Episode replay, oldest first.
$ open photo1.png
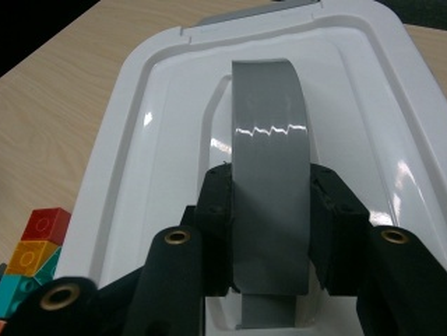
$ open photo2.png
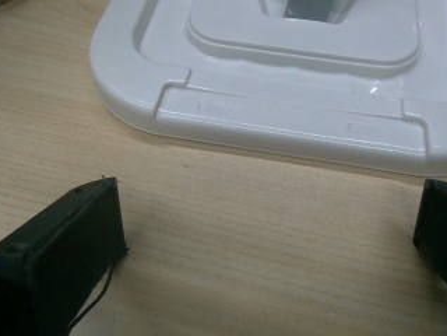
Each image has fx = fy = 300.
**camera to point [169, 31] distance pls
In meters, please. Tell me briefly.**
The estimated depth of point [169, 31] from the camera is 0.132m.

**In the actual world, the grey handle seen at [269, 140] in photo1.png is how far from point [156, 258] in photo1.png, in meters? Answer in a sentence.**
Going straight from the grey handle seen at [269, 140] in photo1.png to point [156, 258] in photo1.png covers 0.049m.

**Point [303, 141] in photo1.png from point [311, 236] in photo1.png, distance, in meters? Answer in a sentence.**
The real-world distance between point [303, 141] in photo1.png and point [311, 236] in photo1.png is approximately 0.028m.

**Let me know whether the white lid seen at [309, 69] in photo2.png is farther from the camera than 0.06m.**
Yes.

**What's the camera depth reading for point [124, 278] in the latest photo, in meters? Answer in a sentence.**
The estimated depth of point [124, 278] in the latest photo from the camera is 0.093m.

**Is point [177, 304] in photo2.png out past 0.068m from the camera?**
Yes.

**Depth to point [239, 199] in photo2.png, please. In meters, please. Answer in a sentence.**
Seen from the camera, point [239, 199] in photo2.png lies at a depth of 0.103m.

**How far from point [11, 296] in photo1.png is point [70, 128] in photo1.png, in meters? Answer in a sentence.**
The distance separating point [70, 128] in photo1.png and point [11, 296] in photo1.png is roughly 0.212m.

